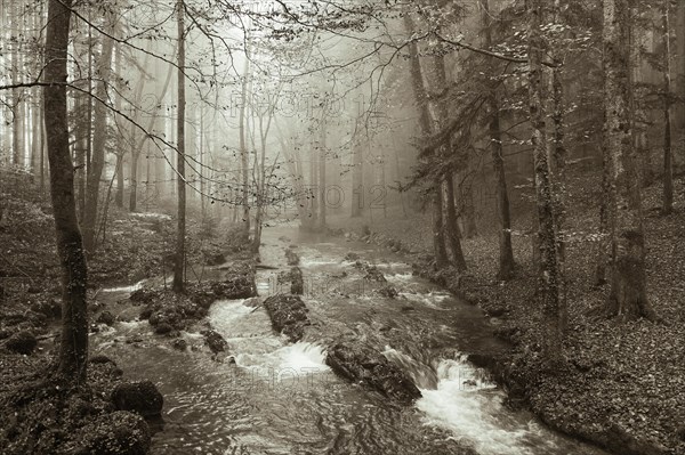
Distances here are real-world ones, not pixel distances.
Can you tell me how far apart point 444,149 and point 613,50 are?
6.40 metres

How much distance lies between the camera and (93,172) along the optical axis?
1758 cm

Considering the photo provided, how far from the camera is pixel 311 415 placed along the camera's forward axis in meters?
7.95

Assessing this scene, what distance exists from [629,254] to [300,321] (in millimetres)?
8250

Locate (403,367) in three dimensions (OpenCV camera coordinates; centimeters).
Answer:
(139, 320, 988)

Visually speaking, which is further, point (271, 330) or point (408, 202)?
point (408, 202)

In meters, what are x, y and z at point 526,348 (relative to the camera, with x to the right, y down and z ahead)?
(3.98, 2.61, 9.35)

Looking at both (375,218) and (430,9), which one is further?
(375,218)

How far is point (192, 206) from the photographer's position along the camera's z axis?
122ft

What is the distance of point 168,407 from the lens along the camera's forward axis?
7965 mm

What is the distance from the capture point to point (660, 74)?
2480 centimetres

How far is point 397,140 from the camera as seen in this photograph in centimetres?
3791

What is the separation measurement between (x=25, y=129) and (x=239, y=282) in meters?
32.4

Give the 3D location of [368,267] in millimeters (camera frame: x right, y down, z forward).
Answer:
(1163, 1809, 19609)

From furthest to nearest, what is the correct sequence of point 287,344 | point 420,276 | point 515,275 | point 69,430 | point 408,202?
1. point 408,202
2. point 420,276
3. point 515,275
4. point 287,344
5. point 69,430

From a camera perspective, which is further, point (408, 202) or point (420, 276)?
point (408, 202)

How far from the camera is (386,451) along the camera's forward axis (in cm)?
689

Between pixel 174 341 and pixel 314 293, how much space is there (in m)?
5.99

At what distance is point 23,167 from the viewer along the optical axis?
69.4 ft

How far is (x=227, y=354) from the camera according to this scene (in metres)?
10.5

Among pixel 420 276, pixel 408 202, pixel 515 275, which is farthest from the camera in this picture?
pixel 408 202

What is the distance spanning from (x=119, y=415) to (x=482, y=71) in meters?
12.9

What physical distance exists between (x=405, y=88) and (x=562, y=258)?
2252 cm
